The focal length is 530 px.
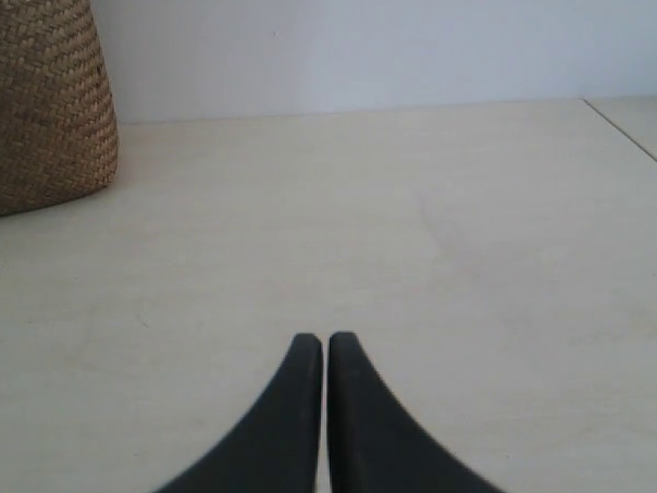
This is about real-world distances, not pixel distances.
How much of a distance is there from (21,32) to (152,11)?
0.20 m

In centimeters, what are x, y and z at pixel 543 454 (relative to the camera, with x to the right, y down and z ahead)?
(11.4, 11.0, 29.1)

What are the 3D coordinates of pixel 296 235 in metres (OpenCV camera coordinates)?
(-0.028, -0.009, 0.459)

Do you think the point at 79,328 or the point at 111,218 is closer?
the point at 79,328

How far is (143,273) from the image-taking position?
0.43 metres

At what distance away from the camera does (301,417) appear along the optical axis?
0.08 m

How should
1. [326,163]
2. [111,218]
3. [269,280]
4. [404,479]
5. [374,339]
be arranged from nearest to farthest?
[404,479], [374,339], [269,280], [111,218], [326,163]

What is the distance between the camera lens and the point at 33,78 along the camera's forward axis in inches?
16.85

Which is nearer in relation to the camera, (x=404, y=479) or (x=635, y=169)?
(x=404, y=479)

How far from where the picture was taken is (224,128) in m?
0.64

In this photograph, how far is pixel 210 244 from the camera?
0.45 meters

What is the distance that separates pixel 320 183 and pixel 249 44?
7.98 inches

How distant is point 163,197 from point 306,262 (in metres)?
0.18

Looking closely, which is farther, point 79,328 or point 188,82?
point 188,82

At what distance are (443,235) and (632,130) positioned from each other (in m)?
0.31

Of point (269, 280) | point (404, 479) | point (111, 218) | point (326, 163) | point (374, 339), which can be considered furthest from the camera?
point (326, 163)

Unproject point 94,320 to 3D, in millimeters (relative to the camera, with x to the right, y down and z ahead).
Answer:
(-166, 52, 385)

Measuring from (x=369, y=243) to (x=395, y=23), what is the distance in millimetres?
296

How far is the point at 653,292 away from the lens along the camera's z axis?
15.22 inches

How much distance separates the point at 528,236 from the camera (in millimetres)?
446

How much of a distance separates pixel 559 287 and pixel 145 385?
29.2cm

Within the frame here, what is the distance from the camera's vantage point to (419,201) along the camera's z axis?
0.49 metres

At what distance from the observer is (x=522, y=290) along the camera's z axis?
0.39 metres
